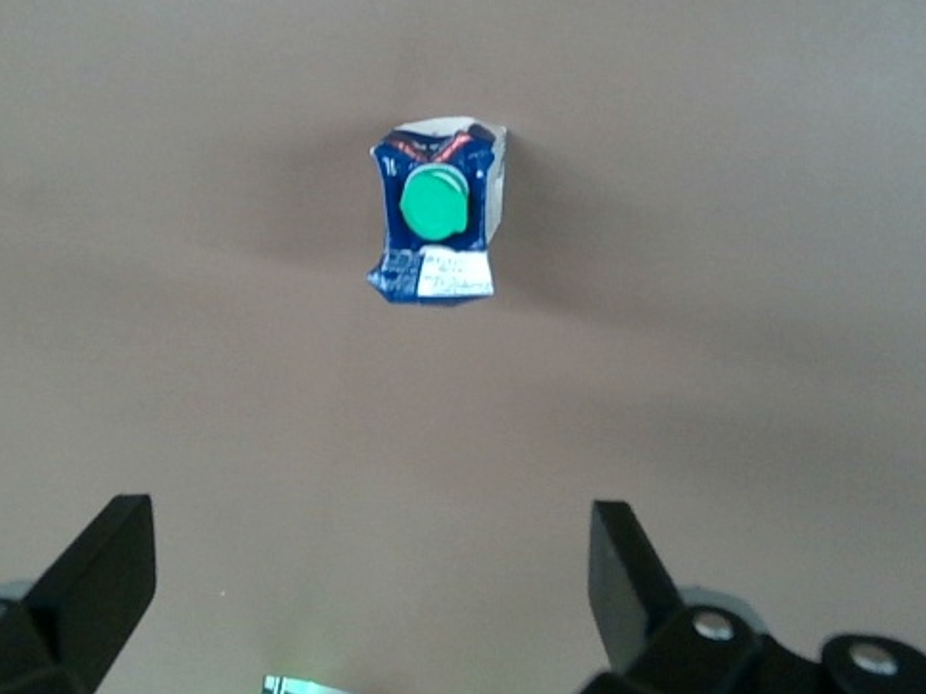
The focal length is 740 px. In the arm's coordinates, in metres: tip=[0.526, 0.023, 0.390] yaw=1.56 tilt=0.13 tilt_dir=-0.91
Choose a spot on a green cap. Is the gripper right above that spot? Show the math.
Green cap: pixel (434, 192)
Spot straight below the gripper: (442, 293)
Gap right in the picture ≈ -0.004 m
Gap up in the picture ≈ 0.049 m
Picture right, in the arm's axes = (cos(yaw), sin(yaw)) = (cos(1.56), sin(1.56)) = (0.011, 1.000)
Picture up, in the arm's axes = (-sin(yaw), cos(yaw)) = (-1.000, 0.011)
Move = gap right × picture right + gap up × picture up = -0.004 × (0.011, 1.000) + 0.049 × (-1.000, 0.011) = (-0.049, -0.003) m
New position = tip + move = (0.526, 0.023) + (-0.049, -0.003) = (0.477, 0.020) m
Distance to move = √((-0.049)² + (-0.003)²) = 0.049 m
Lined up (within 0.02 m)? 0.049 ≥ 0.02, so no
